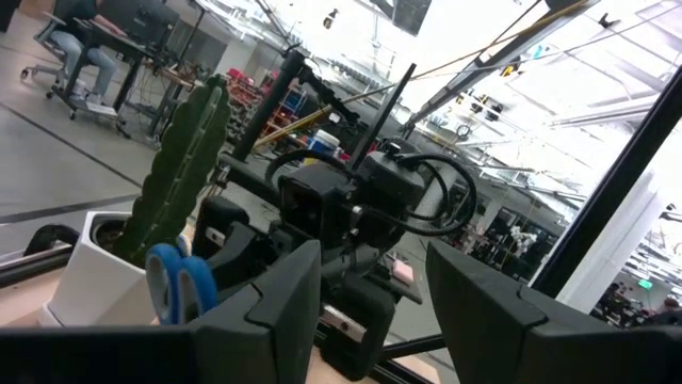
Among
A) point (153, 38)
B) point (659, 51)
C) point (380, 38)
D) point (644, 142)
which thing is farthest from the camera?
point (380, 38)

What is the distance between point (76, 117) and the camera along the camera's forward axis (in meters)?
3.500

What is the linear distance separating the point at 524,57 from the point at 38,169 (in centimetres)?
409.6

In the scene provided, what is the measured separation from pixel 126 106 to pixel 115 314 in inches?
169.80

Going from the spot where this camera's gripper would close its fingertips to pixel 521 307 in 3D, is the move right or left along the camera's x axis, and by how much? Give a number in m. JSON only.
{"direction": "right", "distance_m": 0.023}

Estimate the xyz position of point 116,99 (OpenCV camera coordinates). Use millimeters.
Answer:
(-2495, -1043, 3740)

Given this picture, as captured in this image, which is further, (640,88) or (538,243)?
(538,243)

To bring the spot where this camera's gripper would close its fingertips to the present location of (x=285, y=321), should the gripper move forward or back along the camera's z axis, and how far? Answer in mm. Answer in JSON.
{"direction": "back", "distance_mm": 47}

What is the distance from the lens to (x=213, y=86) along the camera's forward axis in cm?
38.4

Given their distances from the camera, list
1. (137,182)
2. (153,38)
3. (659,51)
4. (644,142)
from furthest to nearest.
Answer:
(153,38) > (137,182) > (659,51) > (644,142)

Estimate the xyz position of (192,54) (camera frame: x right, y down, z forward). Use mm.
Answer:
(-1960, -1803, 4411)

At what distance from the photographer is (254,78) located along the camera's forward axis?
14.974ft

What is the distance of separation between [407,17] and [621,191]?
132.19 inches

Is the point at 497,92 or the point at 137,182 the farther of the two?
the point at 497,92

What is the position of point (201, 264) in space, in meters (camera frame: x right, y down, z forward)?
(-0.079, 0.038, 0.190)

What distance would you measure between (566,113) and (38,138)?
4.905 m

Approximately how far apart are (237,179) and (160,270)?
842mm

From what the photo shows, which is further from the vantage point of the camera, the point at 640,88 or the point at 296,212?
the point at 640,88

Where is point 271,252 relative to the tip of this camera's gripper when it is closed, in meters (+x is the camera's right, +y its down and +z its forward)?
(-0.060, 0.020, 0.125)

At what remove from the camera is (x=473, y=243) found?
4.644m

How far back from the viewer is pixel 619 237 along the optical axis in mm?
3189

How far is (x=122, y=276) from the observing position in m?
0.383

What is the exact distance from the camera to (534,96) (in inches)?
148.83

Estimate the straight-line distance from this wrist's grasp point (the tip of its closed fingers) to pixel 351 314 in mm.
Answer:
128

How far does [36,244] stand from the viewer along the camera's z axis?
516 mm

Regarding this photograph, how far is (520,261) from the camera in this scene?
14.585 feet

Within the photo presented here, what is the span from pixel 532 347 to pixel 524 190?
15.979 feet
